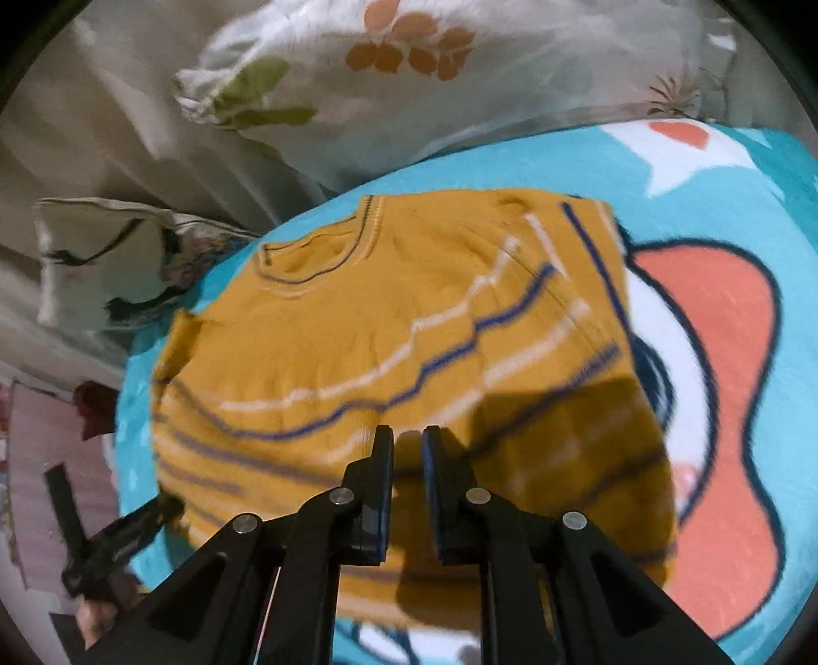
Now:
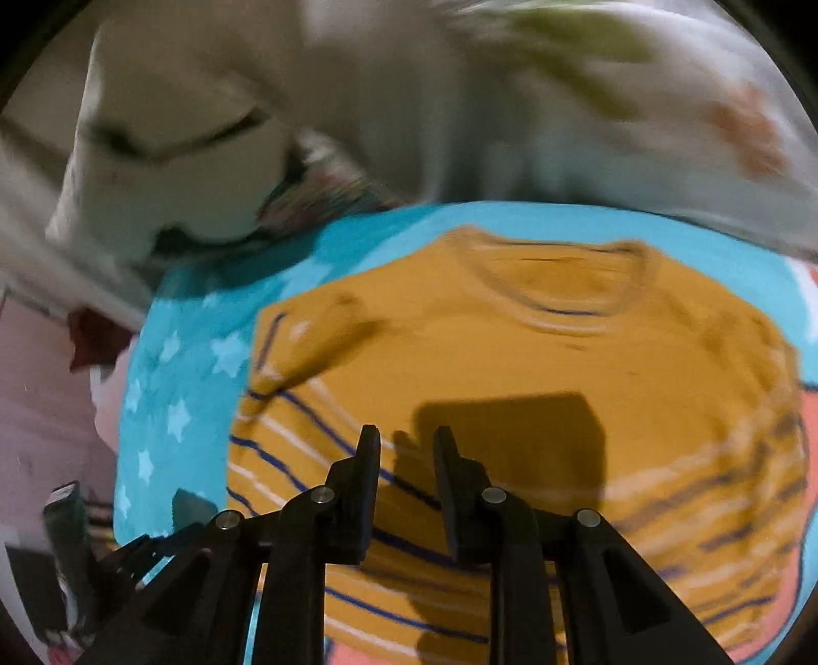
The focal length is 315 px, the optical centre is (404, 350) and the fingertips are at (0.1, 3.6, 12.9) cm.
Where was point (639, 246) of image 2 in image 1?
[367, 201]
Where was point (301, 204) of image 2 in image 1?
[186, 262]
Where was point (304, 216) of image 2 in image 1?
[193, 270]
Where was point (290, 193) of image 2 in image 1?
[175, 258]
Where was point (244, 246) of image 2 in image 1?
[165, 302]
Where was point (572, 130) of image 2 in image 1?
[298, 145]
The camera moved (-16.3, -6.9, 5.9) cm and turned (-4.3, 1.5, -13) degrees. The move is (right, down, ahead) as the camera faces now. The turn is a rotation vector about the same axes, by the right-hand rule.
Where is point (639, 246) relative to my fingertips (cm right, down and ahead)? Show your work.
Match in image 1: (367, 201)
Lens distortion: too large to triangulate
Depth ≈ 15.9 cm
Right of the camera ≈ 15.8 cm
Down from the camera ≈ -7.0 cm
Offset = (right, down, depth) − fingertips = (15.8, -7.0, 15.9) − (0.1, 3.6, 12.9) = (15.7, -10.6, 3.0) cm
Between the fingers? no
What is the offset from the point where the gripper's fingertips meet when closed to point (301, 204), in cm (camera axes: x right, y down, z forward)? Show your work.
Match in image 1: (186, 262)
Lens distortion: too large to triangulate
Depth ≈ 24.6 cm
Right of the camera ≈ -9.1 cm
Down from the camera ≈ -12.9 cm
Offset = (right, down, depth) − fingertips = (-9.1, -12.9, 24.6) − (0.1, 3.6, 12.9) = (-9.2, -16.5, 11.7) cm
Between the fingers? no
